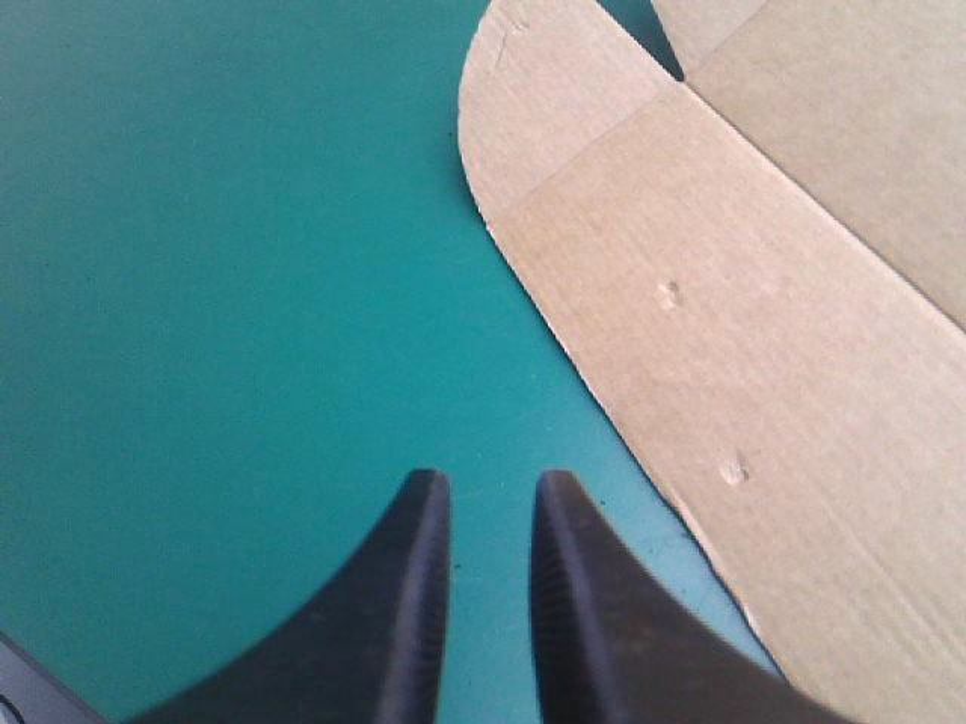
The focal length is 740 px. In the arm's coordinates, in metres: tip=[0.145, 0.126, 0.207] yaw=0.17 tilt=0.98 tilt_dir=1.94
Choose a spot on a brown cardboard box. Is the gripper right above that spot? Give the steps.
Brown cardboard box: pixel (785, 317)
Going straight down, the gripper lands at: (599, 662)
Offset right in the image ≈ 0.073 m
Offset up in the image ≈ 0.107 m
Image right, in the arm's axes = (cos(yaw), sin(yaw)) = (cos(0.17), sin(0.17)) = (0.986, 0.169)
Image up, in the arm's axes = (-sin(yaw), cos(yaw)) = (-0.169, 0.986)
Move = offset right × image right + offset up × image up = 0.073 × (0.986, 0.169) + 0.107 × (-0.169, 0.986) = (0.054, 0.118) m
New position = tip + move = (0.145, 0.126) + (0.054, 0.118) = (0.199, 0.244) m
Length of the move = √(0.054² + 0.118²) = 0.130 m
Lined up (within 0.02 m)? 0.130 ≥ 0.02, so no
